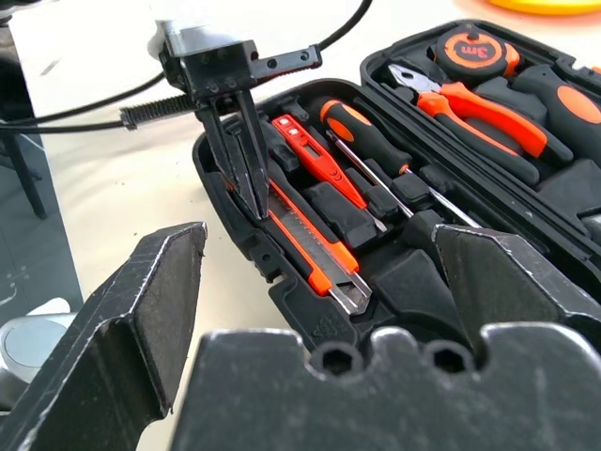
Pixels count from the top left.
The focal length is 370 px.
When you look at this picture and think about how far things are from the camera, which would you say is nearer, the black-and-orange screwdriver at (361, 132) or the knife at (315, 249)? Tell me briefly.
The knife, I think.
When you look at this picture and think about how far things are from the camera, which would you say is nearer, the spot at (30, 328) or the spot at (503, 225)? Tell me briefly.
The spot at (503, 225), I think.
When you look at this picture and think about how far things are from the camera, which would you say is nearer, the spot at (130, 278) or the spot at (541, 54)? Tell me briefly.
The spot at (130, 278), I think.
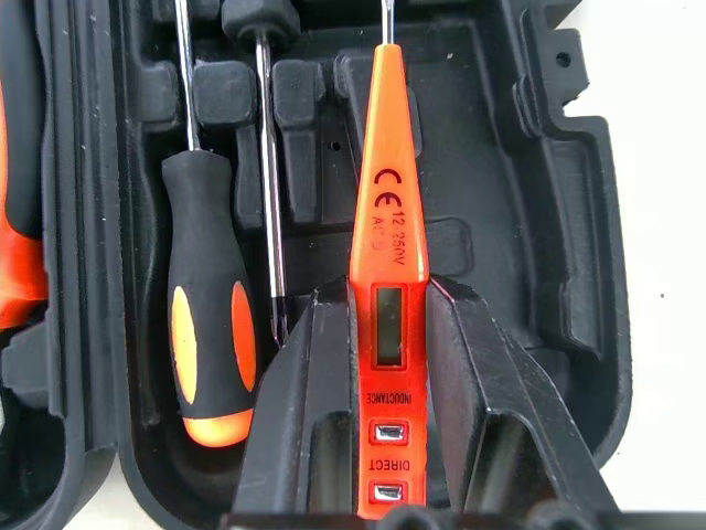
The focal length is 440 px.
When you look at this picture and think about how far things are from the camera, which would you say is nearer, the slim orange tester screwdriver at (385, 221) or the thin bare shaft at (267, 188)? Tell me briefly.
The slim orange tester screwdriver, I think.
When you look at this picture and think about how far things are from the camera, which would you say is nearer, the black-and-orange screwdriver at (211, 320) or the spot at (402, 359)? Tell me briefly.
The spot at (402, 359), I think.
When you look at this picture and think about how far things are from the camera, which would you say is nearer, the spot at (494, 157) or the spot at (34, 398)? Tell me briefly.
The spot at (34, 398), I think.
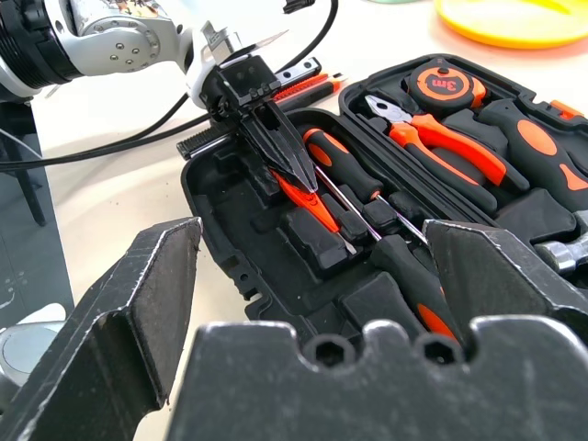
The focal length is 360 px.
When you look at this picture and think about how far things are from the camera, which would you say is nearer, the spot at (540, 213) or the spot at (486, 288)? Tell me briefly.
The spot at (486, 288), I think.
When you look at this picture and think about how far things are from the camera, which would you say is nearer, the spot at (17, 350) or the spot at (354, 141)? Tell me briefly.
The spot at (354, 141), I think.
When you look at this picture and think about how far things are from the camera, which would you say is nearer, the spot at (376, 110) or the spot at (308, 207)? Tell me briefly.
The spot at (308, 207), I think.
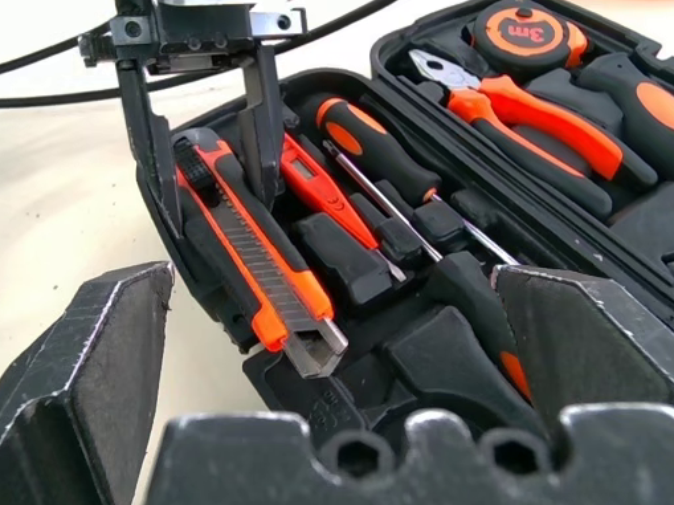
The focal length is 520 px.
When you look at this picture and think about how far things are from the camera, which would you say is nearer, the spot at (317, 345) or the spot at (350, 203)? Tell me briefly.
The spot at (317, 345), I think.
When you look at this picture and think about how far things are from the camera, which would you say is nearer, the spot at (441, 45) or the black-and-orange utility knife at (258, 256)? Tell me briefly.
The black-and-orange utility knife at (258, 256), I think.
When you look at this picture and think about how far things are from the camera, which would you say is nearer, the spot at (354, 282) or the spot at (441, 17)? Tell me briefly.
The spot at (354, 282), I think.
